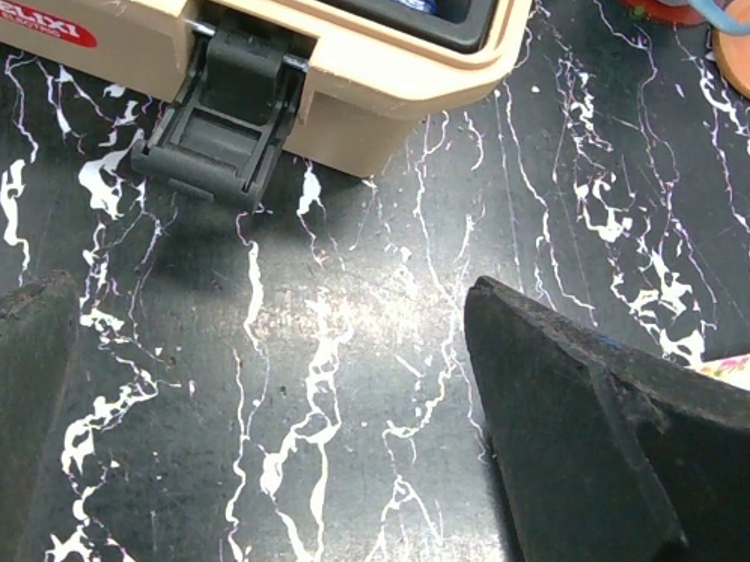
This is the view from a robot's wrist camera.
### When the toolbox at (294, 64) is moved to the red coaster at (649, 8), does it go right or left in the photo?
Right

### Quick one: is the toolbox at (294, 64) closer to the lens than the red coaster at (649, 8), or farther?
Closer

